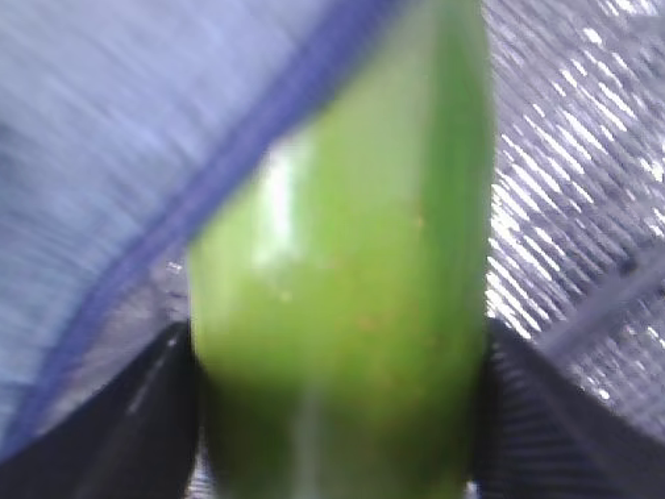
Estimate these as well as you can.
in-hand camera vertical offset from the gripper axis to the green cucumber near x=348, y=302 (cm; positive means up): 2.3
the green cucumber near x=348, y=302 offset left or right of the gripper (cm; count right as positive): 0.2
